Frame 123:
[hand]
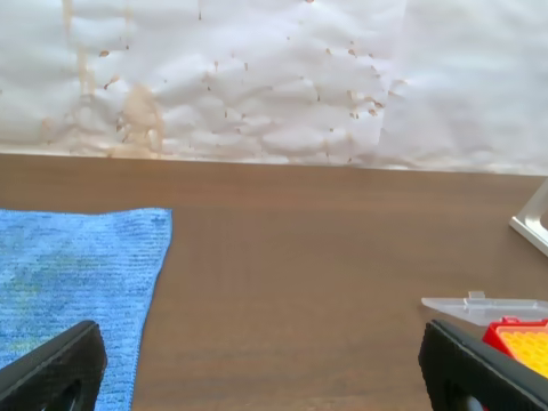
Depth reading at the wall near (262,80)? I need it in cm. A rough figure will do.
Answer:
57 centimeters
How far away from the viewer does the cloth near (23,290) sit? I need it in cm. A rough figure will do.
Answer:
32 centimeters
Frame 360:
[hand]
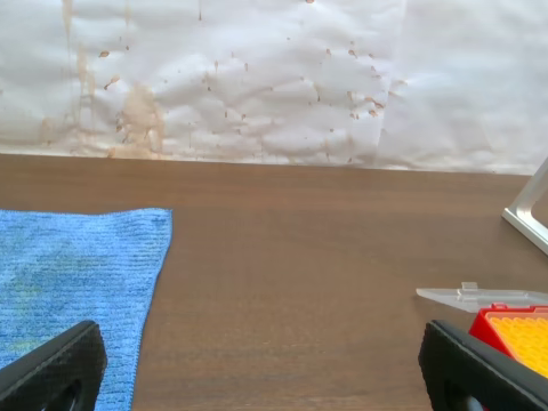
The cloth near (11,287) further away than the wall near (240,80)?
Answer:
no
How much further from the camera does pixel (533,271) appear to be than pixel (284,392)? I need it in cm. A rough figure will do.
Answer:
17 centimeters
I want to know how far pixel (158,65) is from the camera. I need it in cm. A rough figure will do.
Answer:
54 centimeters
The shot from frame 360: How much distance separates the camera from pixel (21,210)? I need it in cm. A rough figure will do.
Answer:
43 centimeters
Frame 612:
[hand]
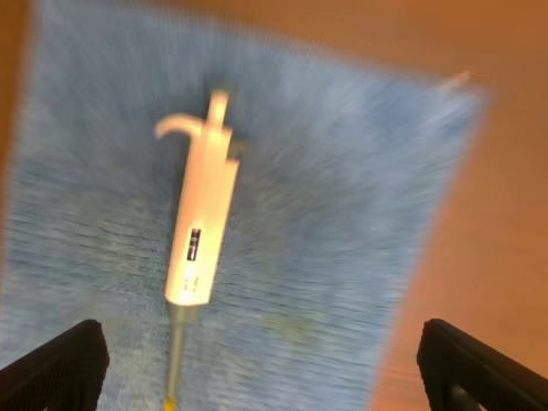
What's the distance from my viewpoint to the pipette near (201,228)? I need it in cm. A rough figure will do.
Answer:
23 centimeters
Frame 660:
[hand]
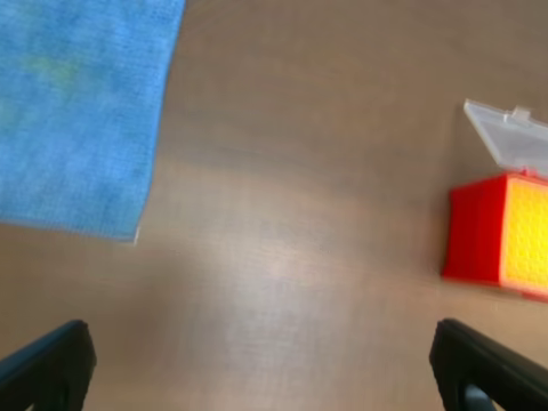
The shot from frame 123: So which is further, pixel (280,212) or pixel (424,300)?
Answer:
pixel (280,212)
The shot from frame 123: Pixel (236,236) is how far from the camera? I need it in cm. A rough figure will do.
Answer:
43 centimeters
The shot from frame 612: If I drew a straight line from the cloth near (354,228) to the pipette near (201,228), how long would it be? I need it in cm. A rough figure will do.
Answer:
11 centimeters
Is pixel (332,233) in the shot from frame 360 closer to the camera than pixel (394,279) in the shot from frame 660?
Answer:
no
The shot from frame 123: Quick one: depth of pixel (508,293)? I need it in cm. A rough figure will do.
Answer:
39 centimeters
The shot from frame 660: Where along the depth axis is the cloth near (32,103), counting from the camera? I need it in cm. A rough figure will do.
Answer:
25 centimeters
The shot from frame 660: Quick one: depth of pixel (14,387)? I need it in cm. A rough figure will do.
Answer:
7 centimeters
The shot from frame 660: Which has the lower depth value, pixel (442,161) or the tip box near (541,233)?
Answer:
the tip box near (541,233)
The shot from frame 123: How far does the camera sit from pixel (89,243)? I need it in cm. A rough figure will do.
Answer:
38 centimeters
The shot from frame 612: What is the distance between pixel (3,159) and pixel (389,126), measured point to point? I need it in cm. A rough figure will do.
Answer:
26 centimeters
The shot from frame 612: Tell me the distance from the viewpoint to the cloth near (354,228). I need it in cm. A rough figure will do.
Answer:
26 centimeters
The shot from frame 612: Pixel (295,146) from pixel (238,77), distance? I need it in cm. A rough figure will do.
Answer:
6 centimeters
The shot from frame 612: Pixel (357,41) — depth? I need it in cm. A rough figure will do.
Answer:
24 centimeters
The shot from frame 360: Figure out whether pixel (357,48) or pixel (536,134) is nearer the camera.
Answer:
pixel (357,48)
